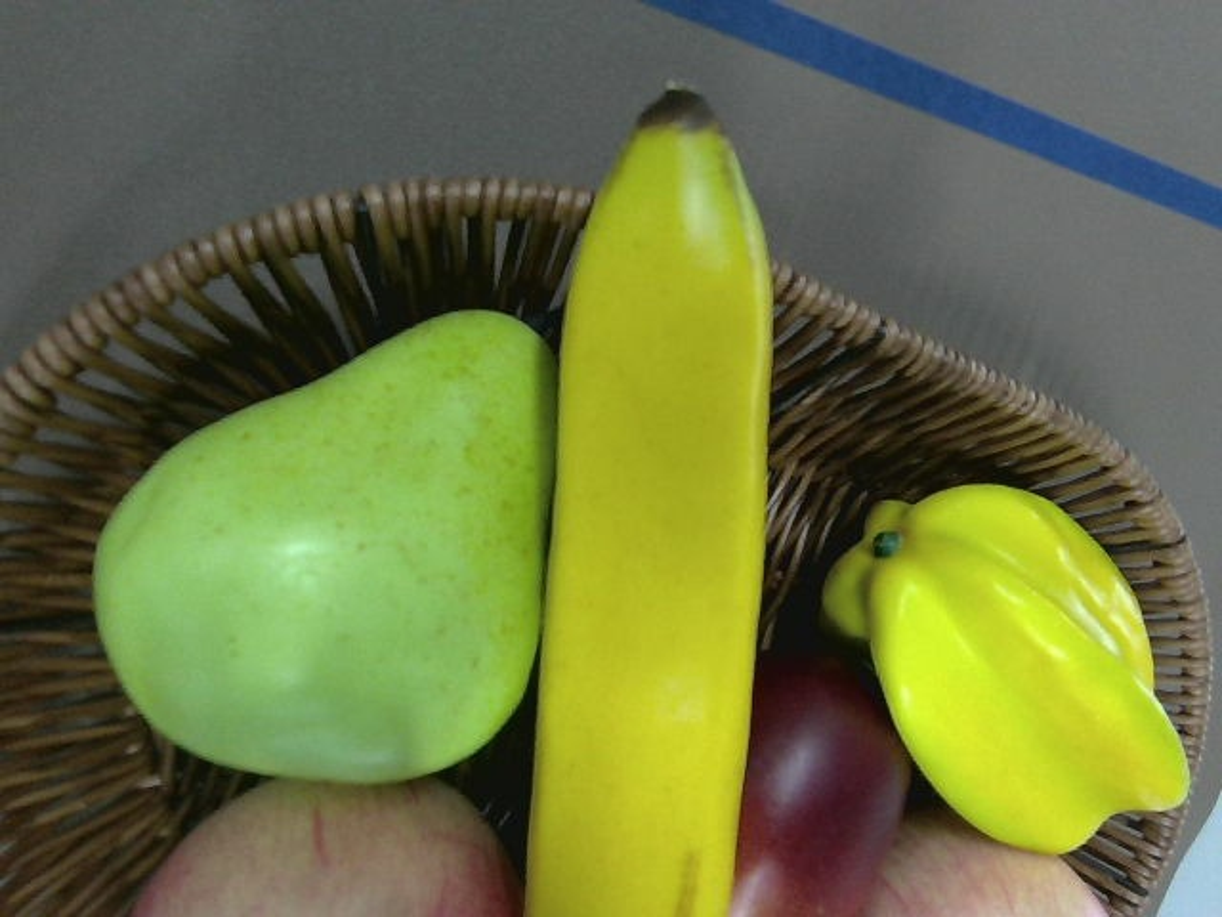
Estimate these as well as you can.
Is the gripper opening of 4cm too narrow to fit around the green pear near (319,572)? Yes
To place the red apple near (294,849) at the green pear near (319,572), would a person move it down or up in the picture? Up
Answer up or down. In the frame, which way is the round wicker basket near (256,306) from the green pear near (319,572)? Up
